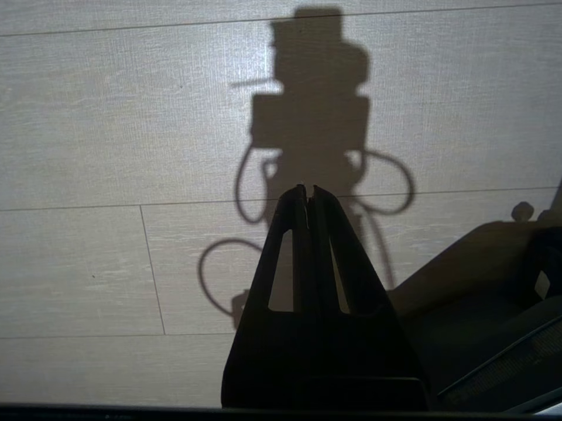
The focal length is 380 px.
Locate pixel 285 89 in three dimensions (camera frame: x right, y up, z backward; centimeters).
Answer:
(0.4, 13.1, -41.2)

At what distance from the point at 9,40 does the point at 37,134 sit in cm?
9.9

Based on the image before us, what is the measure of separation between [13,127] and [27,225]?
12.2cm

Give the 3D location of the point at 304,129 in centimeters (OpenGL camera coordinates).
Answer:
(2.6, 9.1, -42.7)

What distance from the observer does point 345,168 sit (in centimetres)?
44.3

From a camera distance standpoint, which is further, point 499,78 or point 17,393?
point 17,393

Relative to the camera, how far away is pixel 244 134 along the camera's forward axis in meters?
0.43

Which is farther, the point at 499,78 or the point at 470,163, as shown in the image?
the point at 470,163

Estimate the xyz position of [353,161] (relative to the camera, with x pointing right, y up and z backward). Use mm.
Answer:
(83, 56, -440)

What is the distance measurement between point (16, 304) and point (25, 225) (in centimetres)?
12.6

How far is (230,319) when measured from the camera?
51.5 centimetres

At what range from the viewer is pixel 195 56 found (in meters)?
0.40

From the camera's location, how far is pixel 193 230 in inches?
18.41

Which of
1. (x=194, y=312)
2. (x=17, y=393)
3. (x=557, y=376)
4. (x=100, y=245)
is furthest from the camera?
(x=17, y=393)

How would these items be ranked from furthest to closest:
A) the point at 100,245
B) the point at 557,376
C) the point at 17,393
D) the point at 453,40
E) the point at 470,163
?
the point at 17,393, the point at 100,245, the point at 470,163, the point at 453,40, the point at 557,376

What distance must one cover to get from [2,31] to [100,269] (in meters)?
0.29

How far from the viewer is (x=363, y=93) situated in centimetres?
41.4

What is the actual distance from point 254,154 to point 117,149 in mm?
158

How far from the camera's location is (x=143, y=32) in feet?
1.28

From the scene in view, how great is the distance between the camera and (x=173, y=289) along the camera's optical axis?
498mm

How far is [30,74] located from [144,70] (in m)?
0.13

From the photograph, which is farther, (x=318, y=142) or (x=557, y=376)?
(x=318, y=142)

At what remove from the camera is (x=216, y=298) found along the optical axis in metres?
0.50
